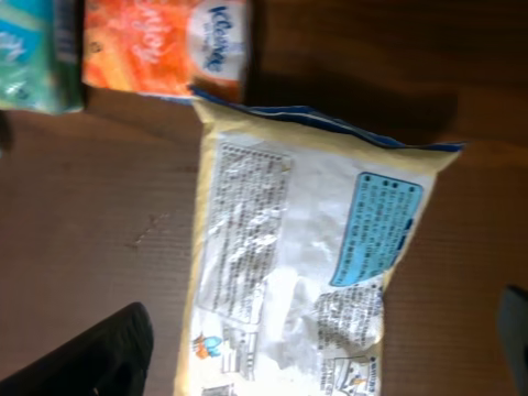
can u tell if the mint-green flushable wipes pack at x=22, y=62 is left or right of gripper Left.
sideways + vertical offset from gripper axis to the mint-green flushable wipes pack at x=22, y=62 5.3 in left / 2.4 in up.
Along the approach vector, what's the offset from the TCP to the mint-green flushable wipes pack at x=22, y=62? Roughly 4.0 in.
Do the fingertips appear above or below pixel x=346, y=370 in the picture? Above.
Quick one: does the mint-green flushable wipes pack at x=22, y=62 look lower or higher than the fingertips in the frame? Higher.
